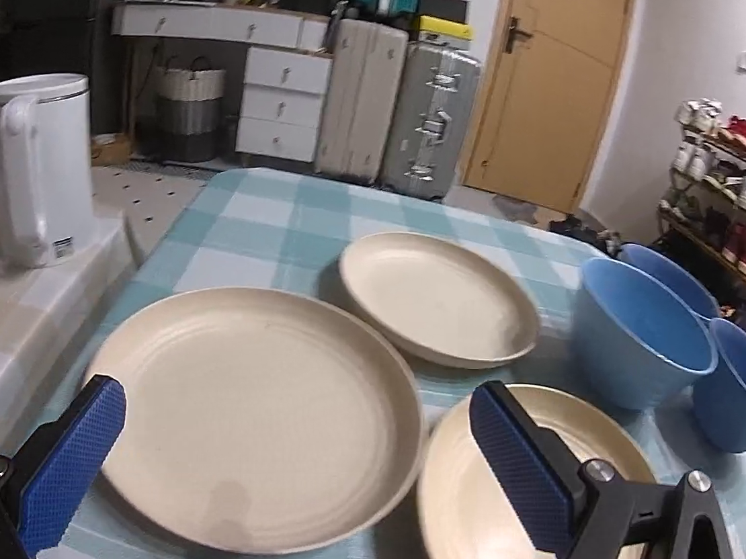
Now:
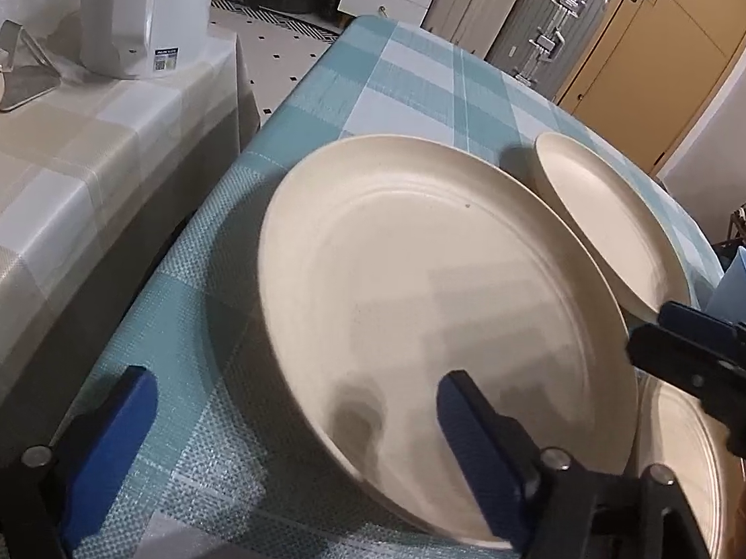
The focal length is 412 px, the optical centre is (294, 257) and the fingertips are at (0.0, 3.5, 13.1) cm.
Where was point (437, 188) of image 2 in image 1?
[237, 320]
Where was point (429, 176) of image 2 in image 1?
[229, 312]
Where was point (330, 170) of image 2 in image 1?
[139, 331]
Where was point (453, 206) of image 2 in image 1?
[253, 330]
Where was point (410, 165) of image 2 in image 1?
[216, 305]
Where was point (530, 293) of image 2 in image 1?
[329, 380]
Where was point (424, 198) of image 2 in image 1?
[226, 330]
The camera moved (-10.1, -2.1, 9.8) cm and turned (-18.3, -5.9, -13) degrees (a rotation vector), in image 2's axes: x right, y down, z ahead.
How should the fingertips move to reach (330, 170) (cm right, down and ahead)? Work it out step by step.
In image 1: (139, 331)
Lens distortion: too large to triangulate
Depth: about 20.6 cm
Right of the camera = (x - centre x) * depth / focal length = (330 - 294) * 20.6 / 412 = 1.8 cm
Down from the camera = (y - centre y) * depth / focal length = (170 - 257) * 20.6 / 412 = -4.4 cm
Offset = (right, down, depth) - fingertips = (1.8, -4.4, 20.6) - (0.0, 3.5, 13.1) = (1.8, -7.9, 7.5) cm
Between the fingers? no
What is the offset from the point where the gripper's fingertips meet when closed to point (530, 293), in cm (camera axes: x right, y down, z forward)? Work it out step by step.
In image 1: (329, 380)
Lens distortion: too large to triangulate
Depth: about 21.9 cm
Right of the camera: about 14.3 cm
Down from the camera: about 2.2 cm
Offset = (right, down, depth) - fingertips = (14.3, 2.2, 21.9) - (0.0, 3.5, 13.1) = (14.3, -1.3, 8.8) cm
Between the fingers? no
